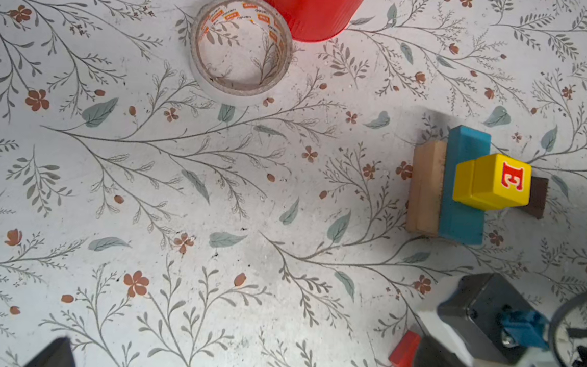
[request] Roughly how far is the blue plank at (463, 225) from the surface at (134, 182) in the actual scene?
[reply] 26.9 cm
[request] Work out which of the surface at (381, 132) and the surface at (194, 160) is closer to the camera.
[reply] the surface at (194, 160)
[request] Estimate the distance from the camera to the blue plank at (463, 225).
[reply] 30.2 cm
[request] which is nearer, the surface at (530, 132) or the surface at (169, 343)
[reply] the surface at (169, 343)
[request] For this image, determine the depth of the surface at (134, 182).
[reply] 27.0 cm
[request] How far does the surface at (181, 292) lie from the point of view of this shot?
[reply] 27.0 cm
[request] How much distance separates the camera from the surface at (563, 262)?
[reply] 37.9 cm
